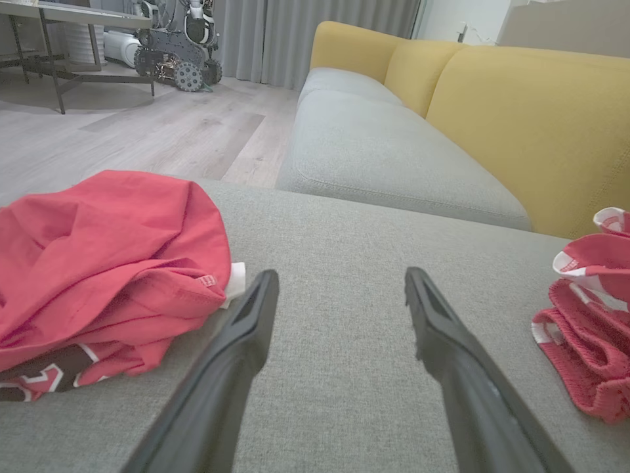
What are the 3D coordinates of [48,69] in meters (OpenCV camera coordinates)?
(-1.638, -1.031, 2.058)

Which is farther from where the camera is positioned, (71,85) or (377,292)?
(71,85)

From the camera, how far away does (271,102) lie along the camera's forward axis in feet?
8.90

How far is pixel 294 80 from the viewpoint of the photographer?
11.151 ft

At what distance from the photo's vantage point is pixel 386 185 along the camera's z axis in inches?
25.22

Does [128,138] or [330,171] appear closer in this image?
[330,171]

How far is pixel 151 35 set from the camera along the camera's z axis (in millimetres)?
2530

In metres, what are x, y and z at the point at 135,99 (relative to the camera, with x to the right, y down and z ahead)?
(-1.109, -0.848, 2.079)

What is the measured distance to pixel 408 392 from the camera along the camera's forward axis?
21.0cm

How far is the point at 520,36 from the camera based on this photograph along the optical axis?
4.640 feet

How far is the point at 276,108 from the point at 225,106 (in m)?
0.40

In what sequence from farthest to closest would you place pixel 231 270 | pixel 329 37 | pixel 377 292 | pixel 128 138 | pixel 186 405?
1. pixel 329 37
2. pixel 128 138
3. pixel 377 292
4. pixel 231 270
5. pixel 186 405

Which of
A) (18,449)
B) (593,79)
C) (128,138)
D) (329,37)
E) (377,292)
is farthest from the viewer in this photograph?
(329,37)

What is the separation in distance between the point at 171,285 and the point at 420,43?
2.26 metres

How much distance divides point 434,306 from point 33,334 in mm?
203

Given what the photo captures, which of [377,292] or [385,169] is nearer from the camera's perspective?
[377,292]

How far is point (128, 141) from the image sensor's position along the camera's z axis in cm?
148.9

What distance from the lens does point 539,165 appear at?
732mm

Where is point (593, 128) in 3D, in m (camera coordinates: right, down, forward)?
(0.566, -0.222, 0.604)

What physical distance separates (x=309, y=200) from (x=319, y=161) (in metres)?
0.23

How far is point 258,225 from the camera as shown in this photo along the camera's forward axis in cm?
36.2

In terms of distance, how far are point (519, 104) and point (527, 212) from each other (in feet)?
1.08

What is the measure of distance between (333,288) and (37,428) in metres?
0.21
